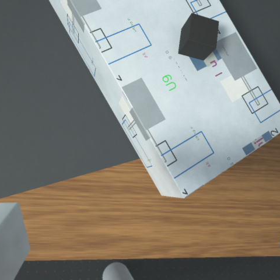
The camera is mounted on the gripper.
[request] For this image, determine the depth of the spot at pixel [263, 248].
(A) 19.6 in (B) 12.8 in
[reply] B
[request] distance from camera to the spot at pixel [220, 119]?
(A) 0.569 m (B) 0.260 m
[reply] B
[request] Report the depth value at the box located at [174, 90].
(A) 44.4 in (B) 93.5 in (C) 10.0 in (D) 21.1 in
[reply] C
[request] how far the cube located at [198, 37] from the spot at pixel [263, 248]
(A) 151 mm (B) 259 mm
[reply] B
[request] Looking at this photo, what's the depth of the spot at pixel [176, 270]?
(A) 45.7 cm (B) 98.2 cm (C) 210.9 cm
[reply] B
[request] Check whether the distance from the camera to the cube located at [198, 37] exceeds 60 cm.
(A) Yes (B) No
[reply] B
